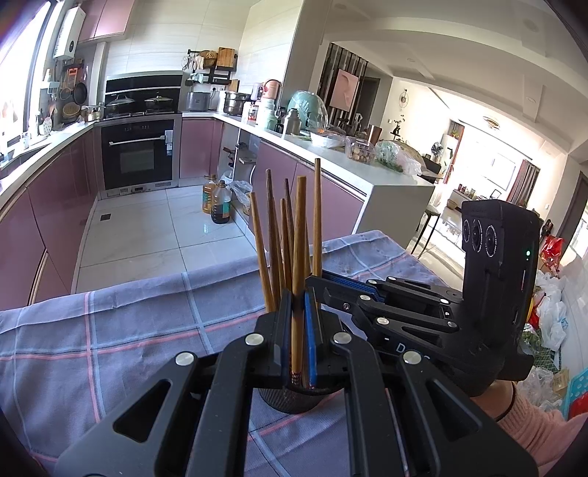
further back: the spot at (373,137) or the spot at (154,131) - The spot at (154,131).
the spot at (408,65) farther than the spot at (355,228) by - 1.956 m.
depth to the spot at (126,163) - 1.658 m.
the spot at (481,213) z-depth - 0.115 m.
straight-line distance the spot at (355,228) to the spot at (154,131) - 2.028 m.
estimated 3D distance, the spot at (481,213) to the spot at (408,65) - 4.406 m.
